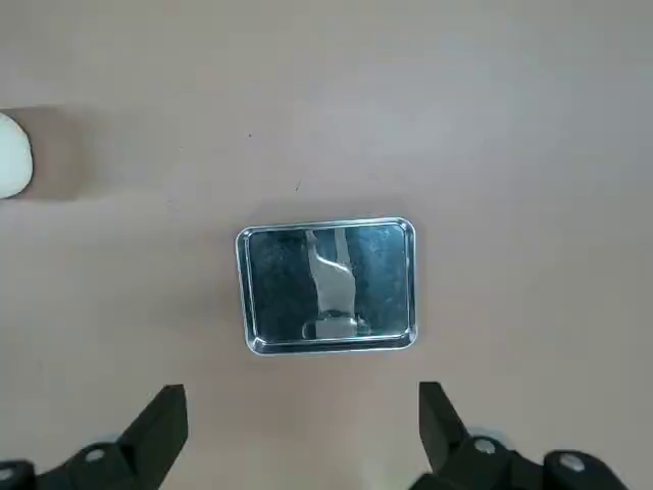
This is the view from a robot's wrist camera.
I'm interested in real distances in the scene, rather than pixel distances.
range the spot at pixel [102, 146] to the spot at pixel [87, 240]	6 inches
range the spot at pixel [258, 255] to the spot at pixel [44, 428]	19 inches
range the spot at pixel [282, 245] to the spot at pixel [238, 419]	12 inches
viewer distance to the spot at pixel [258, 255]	24 inches
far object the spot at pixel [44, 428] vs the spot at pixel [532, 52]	the spot at pixel [44, 428]
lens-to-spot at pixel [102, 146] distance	23 inches
